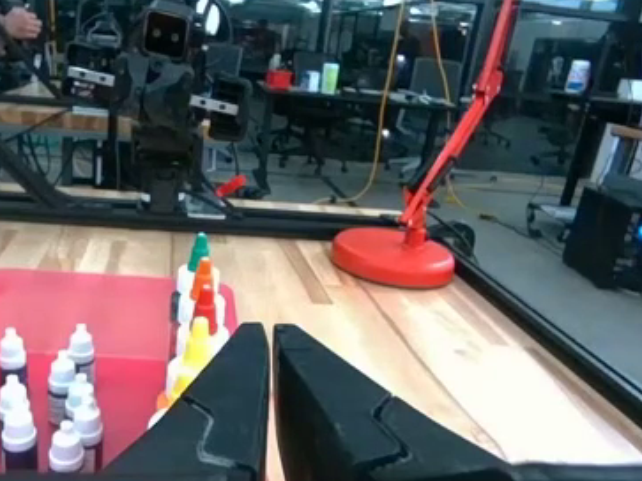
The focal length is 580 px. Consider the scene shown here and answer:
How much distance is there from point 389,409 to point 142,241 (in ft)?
2.174

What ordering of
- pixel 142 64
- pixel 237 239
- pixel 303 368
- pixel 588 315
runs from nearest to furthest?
pixel 303 368 → pixel 142 64 → pixel 237 239 → pixel 588 315

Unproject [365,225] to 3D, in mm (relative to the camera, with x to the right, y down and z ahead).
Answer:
(60, -21, 857)

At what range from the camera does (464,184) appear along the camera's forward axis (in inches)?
192.96

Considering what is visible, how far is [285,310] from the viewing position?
1.883 feet

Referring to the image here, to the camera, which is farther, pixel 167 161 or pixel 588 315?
pixel 588 315

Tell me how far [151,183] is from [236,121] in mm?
181

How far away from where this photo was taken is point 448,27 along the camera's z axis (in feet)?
12.971

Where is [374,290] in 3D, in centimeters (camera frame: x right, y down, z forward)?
(5.6, 5.6, 65.8)

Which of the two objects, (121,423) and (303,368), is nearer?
(303,368)

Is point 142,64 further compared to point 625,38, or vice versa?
point 625,38

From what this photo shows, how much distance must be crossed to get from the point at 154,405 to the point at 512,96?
14.608 feet

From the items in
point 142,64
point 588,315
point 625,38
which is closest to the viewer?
point 142,64

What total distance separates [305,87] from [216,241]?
3068mm

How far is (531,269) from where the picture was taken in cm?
342.5

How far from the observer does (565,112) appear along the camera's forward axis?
4.428 meters

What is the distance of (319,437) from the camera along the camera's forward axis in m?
0.074

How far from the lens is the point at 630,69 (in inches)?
146.59

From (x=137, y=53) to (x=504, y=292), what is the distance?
1.527 ft

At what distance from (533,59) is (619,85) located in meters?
0.738

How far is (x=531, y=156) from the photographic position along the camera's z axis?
469.9 centimetres

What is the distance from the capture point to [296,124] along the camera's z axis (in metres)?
3.954

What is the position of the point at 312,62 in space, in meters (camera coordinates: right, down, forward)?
(-0.068, -1.107, 3.668)
